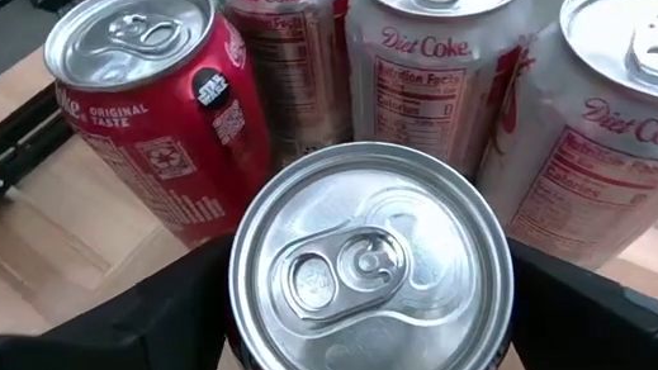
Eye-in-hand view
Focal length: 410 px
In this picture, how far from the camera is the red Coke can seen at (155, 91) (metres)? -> 0.120 m
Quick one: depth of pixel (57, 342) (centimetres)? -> 4.4 cm
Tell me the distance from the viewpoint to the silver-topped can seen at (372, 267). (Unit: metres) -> 0.079 m
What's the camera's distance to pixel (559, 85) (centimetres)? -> 11.3 cm
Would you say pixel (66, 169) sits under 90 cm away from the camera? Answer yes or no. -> Yes
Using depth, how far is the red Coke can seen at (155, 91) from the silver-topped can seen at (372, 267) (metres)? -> 0.084 m
